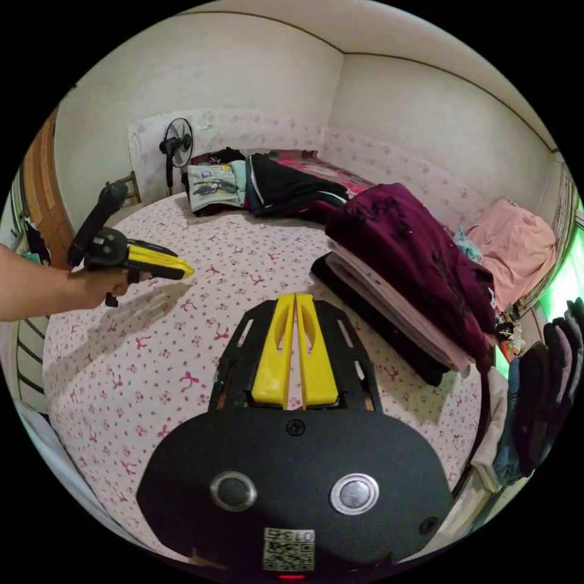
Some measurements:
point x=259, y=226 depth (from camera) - 50.2 cm.
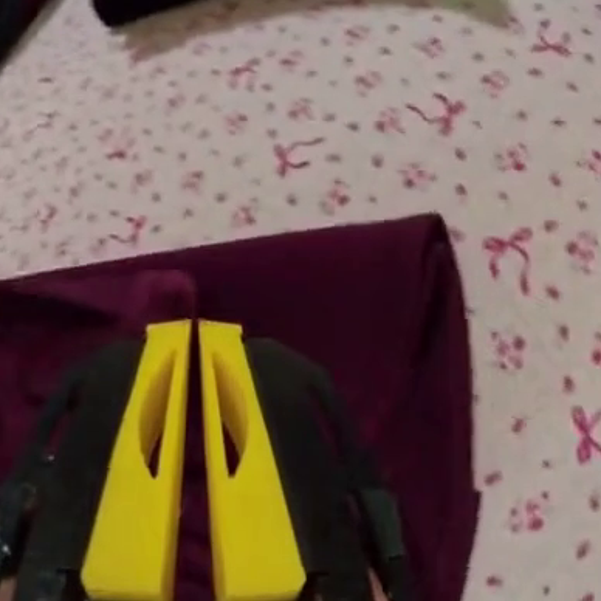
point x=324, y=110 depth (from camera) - 28.2 cm.
